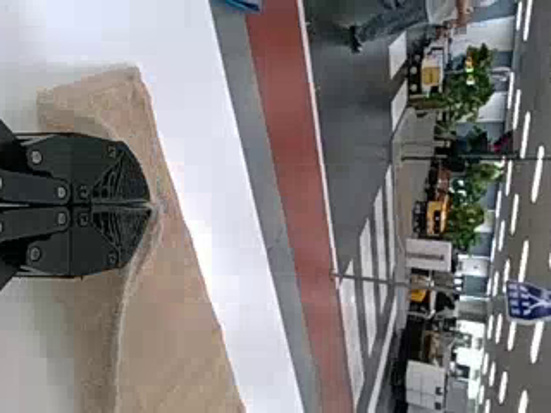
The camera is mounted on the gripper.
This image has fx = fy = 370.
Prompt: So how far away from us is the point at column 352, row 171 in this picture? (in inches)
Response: Its depth is about 171.1 inches.

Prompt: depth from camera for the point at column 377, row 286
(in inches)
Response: Depth: 238.0 inches.

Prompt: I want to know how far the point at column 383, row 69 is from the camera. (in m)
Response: The depth is 5.710 meters.

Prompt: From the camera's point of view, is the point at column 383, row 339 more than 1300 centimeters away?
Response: no

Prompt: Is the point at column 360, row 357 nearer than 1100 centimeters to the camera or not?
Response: yes

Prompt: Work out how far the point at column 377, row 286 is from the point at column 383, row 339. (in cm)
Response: 131.3 centimeters or so.

